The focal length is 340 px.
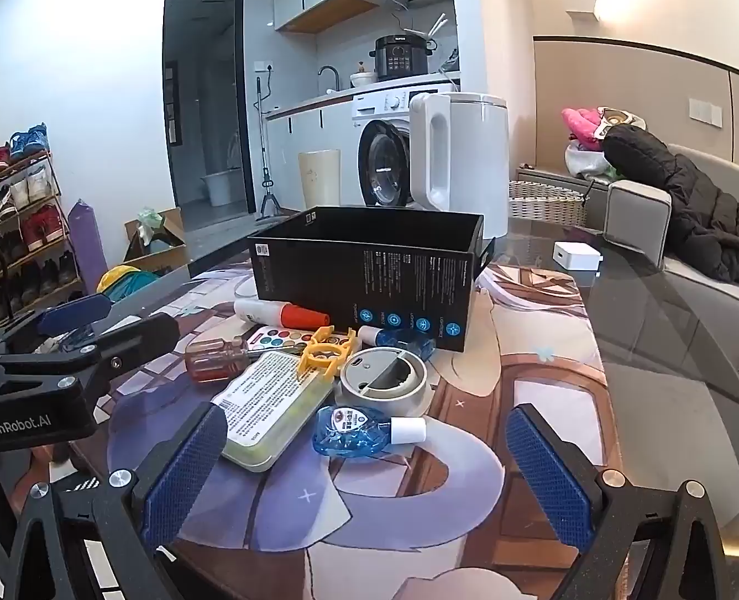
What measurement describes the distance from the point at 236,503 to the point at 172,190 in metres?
1.90

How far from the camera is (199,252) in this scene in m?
1.94

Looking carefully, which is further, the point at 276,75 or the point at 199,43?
the point at 199,43

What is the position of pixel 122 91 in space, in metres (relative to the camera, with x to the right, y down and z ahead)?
(-1.281, -1.108, 1.166)

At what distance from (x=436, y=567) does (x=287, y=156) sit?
257.2cm

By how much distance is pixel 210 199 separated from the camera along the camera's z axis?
12.166 feet

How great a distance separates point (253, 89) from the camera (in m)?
2.19

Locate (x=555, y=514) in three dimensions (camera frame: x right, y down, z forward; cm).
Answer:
(4.8, 5.5, 6.5)

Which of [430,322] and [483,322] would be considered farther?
[483,322]

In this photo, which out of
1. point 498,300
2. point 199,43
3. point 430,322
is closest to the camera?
point 430,322

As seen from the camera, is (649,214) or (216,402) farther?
(649,214)

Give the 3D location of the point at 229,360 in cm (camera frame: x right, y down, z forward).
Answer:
(-9.2, 3.9, 20.7)

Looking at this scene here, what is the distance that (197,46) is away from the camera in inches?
125.89

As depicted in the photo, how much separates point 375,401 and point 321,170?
0.54 m

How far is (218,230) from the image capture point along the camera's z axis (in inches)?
92.14

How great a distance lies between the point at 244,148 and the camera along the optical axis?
237.8cm

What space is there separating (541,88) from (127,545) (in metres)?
1.90

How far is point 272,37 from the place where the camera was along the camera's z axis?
207.3 centimetres

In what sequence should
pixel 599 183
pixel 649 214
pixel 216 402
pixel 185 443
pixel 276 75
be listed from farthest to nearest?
pixel 276 75 → pixel 599 183 → pixel 649 214 → pixel 216 402 → pixel 185 443

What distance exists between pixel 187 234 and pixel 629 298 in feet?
8.79

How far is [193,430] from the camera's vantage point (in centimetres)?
8.3

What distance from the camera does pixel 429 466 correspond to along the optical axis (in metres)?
0.15

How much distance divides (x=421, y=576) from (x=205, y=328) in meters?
0.26
